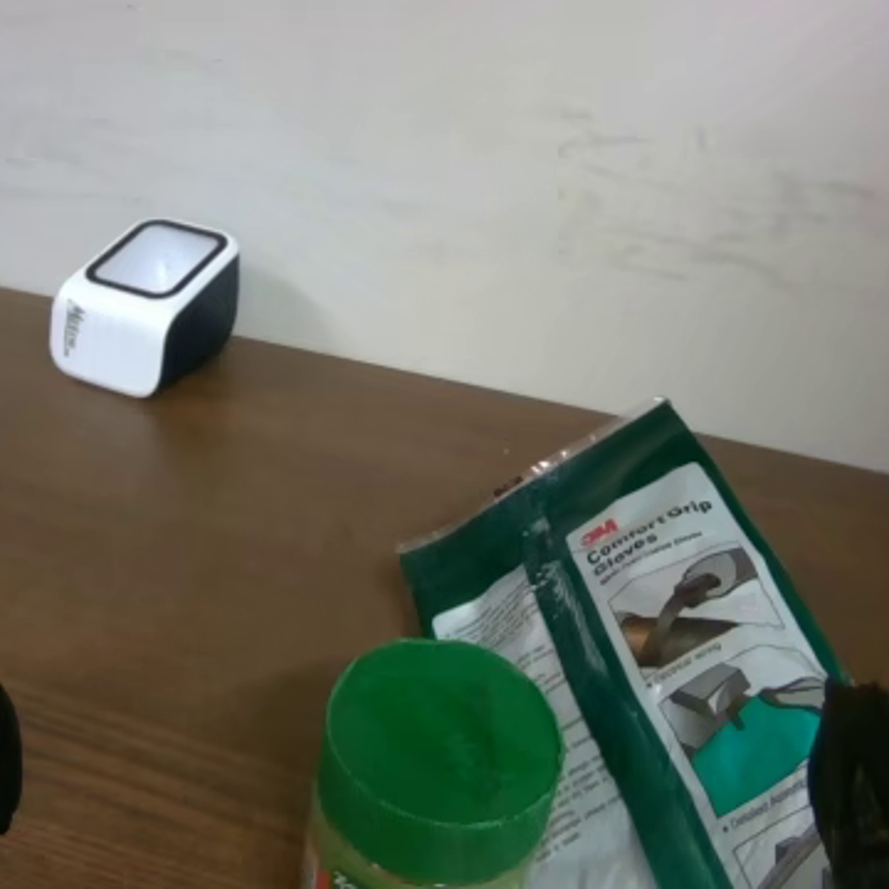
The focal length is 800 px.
fingers-to-jar at (440, 761) vertical offset, gripper frame: 9 centimeters down
the packet at (611, 579) approach depth from the gripper tips: 18 centimeters
the packet at (611, 579) offset left or right of the fingertips: 8 centimeters right
